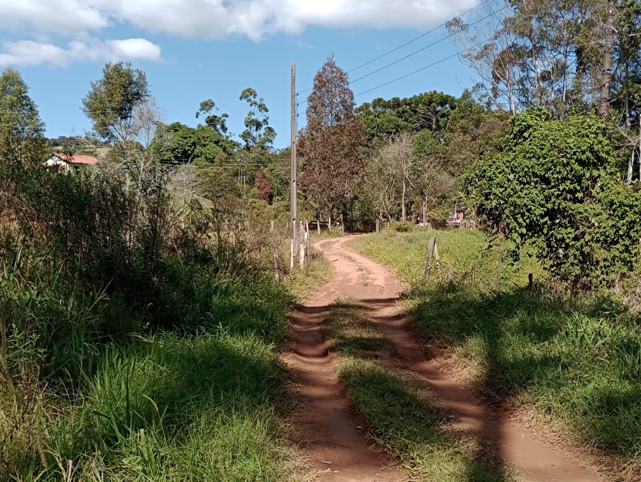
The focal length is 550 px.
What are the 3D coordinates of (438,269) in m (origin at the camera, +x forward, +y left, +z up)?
(12.79, -2.75, -0.68)

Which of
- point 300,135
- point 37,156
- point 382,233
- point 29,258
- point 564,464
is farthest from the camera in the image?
point 300,135

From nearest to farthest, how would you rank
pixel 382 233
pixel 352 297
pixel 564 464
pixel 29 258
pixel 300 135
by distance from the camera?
pixel 564 464, pixel 29 258, pixel 352 297, pixel 382 233, pixel 300 135

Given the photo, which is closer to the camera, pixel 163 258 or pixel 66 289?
pixel 66 289

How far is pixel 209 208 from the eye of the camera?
10.9m

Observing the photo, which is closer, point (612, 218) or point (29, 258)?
point (29, 258)

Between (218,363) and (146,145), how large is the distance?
2615 cm

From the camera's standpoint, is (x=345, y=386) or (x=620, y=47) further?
(x=620, y=47)

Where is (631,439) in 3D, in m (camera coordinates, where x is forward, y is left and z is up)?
(4.33, -2.49, -1.59)

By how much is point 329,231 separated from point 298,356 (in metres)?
34.8

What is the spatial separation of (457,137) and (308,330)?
3529 cm

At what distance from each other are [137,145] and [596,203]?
86.0 ft

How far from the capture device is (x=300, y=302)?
11.5 metres

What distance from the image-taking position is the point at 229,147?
7842cm

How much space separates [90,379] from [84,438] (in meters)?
0.90

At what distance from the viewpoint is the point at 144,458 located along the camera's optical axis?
348cm

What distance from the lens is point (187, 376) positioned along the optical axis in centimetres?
505

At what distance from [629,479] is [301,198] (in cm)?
4017

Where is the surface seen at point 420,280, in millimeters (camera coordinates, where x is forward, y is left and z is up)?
(12553, -2290, -904)

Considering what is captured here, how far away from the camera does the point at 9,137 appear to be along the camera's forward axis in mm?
7212

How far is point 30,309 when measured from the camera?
15.6 feet

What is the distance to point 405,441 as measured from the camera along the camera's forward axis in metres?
4.47

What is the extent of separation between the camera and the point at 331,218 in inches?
1788
